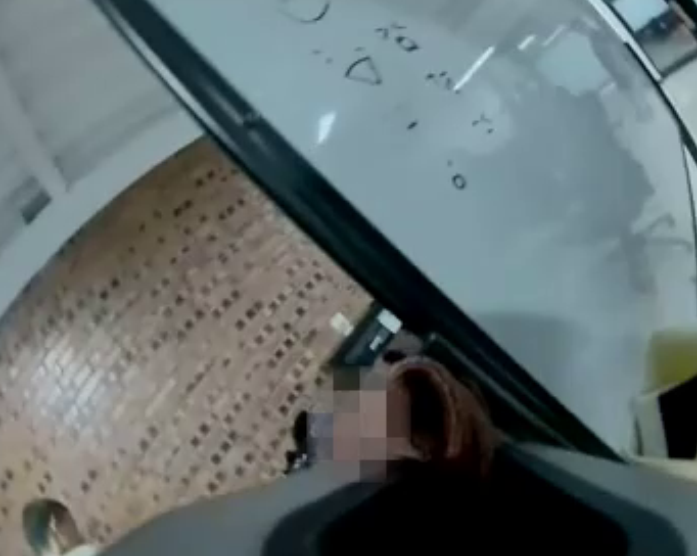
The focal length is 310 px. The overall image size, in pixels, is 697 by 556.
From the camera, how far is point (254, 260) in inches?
67.07

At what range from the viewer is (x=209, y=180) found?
1758mm

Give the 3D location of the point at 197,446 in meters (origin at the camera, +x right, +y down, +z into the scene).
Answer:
(-0.729, 0.734, 1.334)

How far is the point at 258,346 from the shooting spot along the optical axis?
1567 mm

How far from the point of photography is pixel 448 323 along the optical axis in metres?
0.122

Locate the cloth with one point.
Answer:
(446, 411)

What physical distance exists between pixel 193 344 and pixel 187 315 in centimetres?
13.9

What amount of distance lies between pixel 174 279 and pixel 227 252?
29.2cm

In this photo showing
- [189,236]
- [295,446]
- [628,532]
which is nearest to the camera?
[628,532]

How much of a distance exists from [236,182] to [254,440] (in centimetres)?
134.6

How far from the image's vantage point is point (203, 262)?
1.624 meters

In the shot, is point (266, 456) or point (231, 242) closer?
point (266, 456)

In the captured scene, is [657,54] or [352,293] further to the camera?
[657,54]

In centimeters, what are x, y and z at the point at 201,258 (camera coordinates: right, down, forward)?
(-75.3, -10.2, 162.7)

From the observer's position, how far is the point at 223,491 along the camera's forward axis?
128.5 centimetres

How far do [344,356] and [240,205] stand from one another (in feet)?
3.443

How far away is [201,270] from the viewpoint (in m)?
1.609

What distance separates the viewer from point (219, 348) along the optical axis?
1515mm
